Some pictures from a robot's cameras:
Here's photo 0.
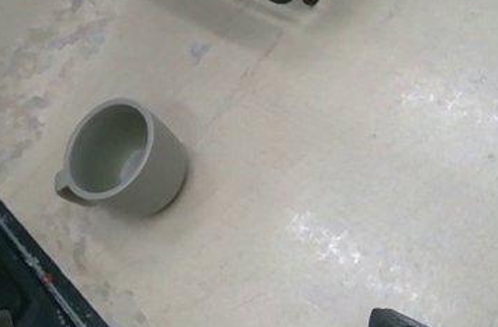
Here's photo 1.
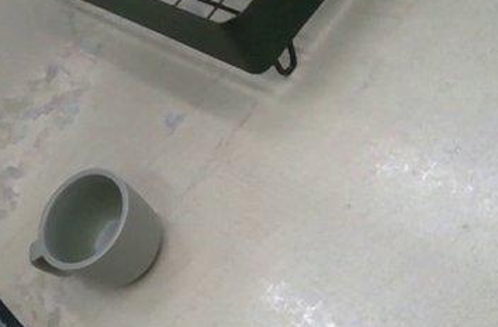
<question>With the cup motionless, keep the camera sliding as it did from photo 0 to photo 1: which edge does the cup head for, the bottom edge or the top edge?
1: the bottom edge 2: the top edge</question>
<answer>1</answer>
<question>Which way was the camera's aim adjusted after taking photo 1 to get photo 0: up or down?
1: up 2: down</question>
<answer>2</answer>
